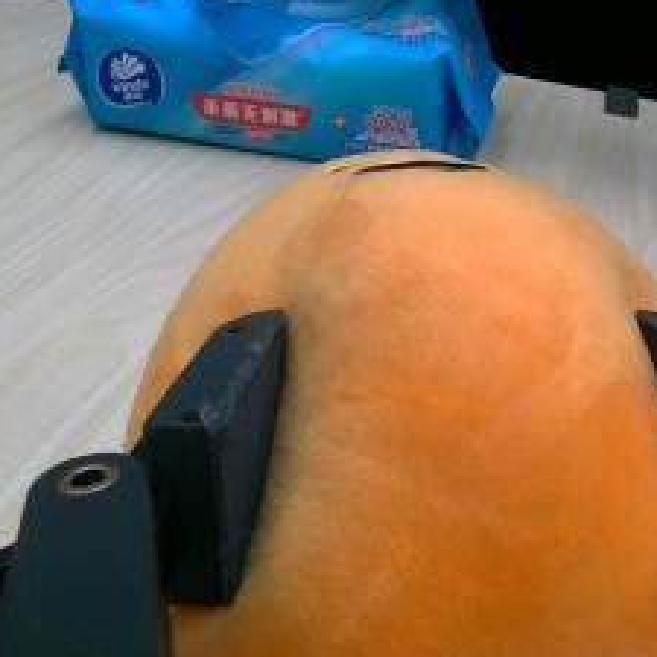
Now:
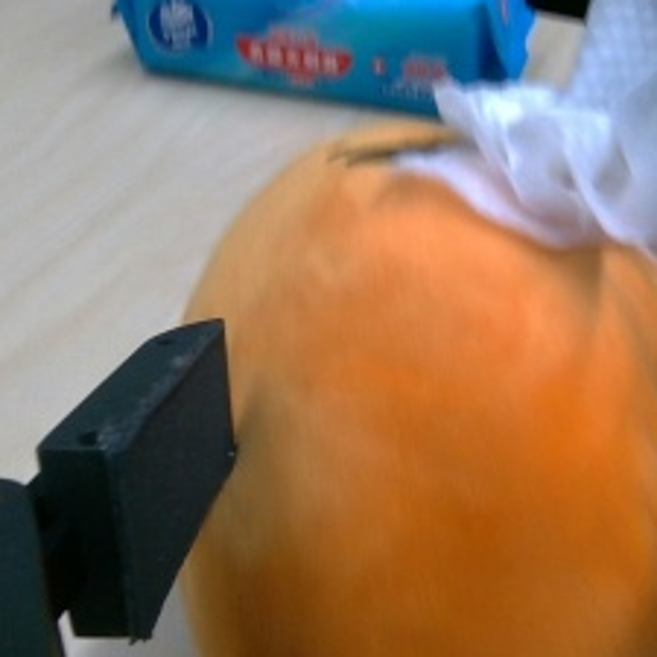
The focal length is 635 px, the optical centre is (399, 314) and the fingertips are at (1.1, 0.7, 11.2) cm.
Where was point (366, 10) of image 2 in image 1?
[326, 63]
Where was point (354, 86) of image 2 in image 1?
[315, 140]
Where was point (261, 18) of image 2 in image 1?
[216, 74]
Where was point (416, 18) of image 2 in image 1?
[377, 71]
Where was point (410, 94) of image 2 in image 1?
[373, 147]
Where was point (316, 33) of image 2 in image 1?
[274, 88]
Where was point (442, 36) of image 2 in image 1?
[404, 89]
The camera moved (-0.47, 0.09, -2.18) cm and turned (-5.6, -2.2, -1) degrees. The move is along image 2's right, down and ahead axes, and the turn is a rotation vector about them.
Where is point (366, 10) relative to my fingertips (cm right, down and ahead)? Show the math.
Match in image 1: (326, 63)
Lens distortion: small
Corrected for the turn = (326, 63) rotated by (5.6, 2.2, 1) degrees = (353, -12)
Shift in y = -12 - 10 = -22 px
Pixels from centre = -12 - 314 = -326 px
Depth = (focal length × move down - pixels from centre × move ahead) / shift = (635 × 0.09 - (-326) × (-2.18)) / (-22) = (57.15 - 710.68) / (-22) = -653.53 / (-22) = 29.7 cm
Right of the camera = (x - centre x) × depth / focal length = (366 - 399) × 29.7 / 635 = -1.5 cm
Down from the camera = (y - centre y) × depth / focal length = (10 - 314) × 29.7 / 635 = -14.2 cm
Offset = (right, down, depth) - fingertips = (-1.5, -14.2, 29.7) - (1.1, 0.7, 11.2) = (-2.6, -14.9, 18.5) cm
Would closing now pinch that exact spot? no
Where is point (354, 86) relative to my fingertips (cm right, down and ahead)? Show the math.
Match in image 1: (315, 140)
Lens distortion: small
Corrected for the turn = (315, 140) rotated by (5.6, 2.2, 1) degrees = (341, 71)
Shift in y = 71 - 86 = -15 px
Pixels from centre = 71 - 314 = -243 px
Depth = (focal length × move down - pixels from centre × move ahead) / shift = (635 × 0.09 - (-243) × (-2.18)) / (-15) = (57.15 - 529.74) / (-15) = -472.59 / (-15) = 31.5 cm
Right of the camera = (x - centre x) × depth / focal length = (354 - 399) × 31.5 / 635 = -2.2 cm
Down from the camera = (y - centre y) × depth / focal length = (86 - 314) × 31.5 / 635 = -11.3 cm
Offset = (right, down, depth) - fingertips = (-2.2, -11.3, 31.5) - (1.1, 0.7, 11.2) = (-3.3, -12.0, 20.3) cm
Would closing now pinch that exact spot? no
